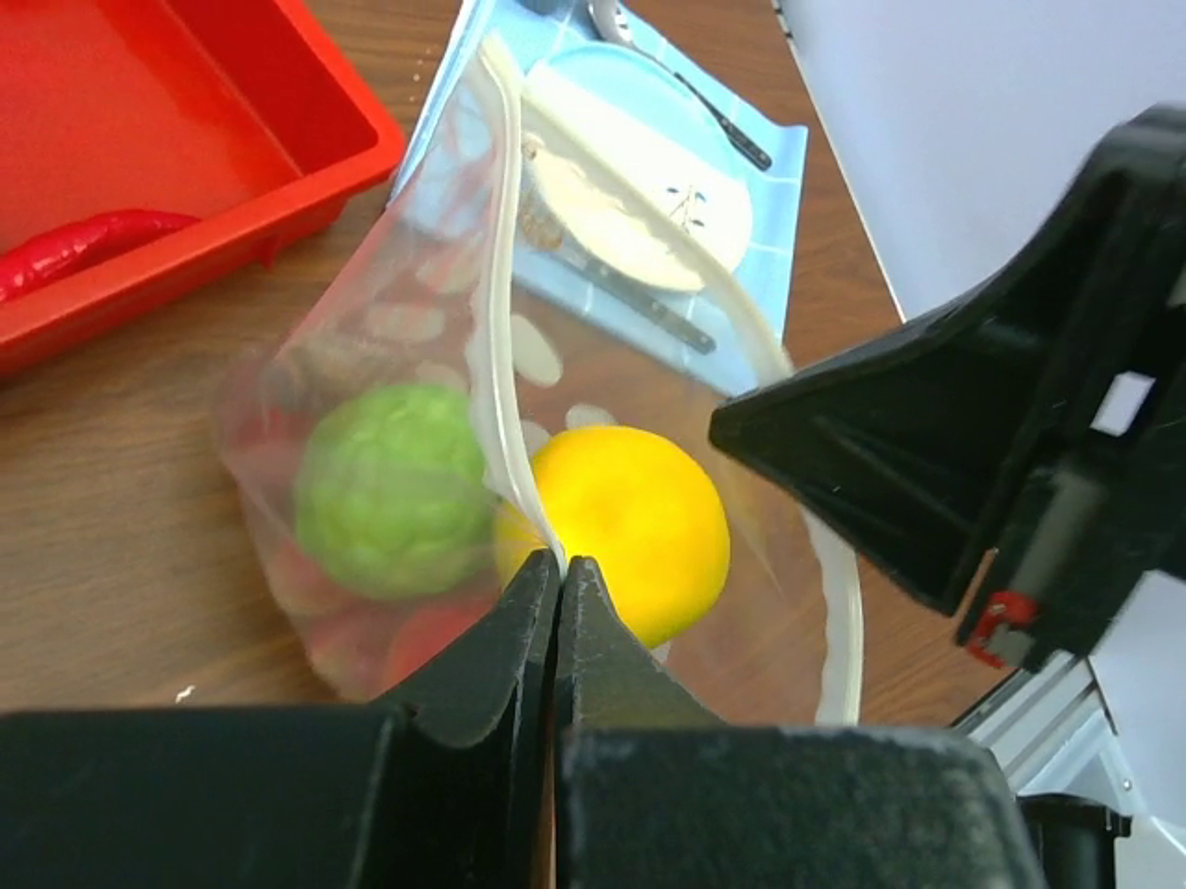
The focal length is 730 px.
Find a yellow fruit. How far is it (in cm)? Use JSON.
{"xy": [632, 504], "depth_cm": 20.9}
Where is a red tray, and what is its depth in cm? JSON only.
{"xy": [219, 112], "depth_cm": 39.2}
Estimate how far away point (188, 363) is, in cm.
35.4
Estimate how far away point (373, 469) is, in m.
0.215
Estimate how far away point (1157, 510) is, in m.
0.114
